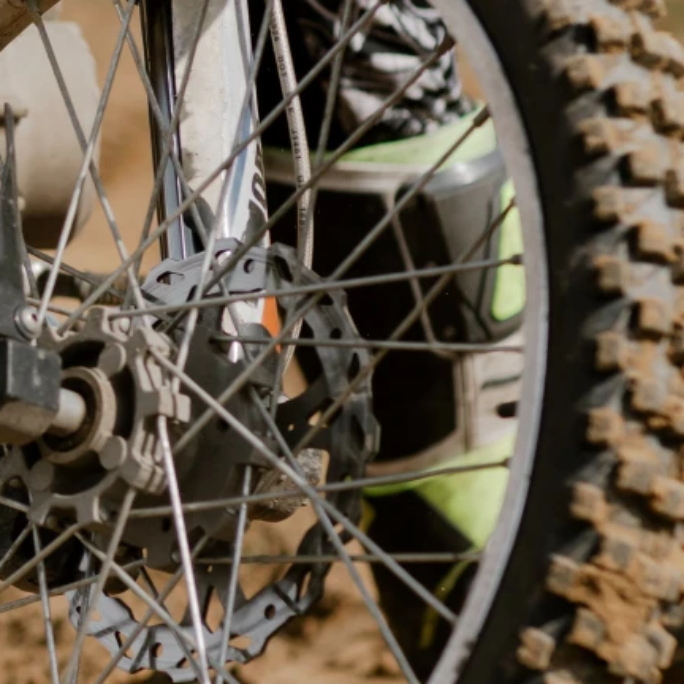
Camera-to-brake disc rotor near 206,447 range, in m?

1.28 m

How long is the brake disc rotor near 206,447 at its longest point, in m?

0.23 m

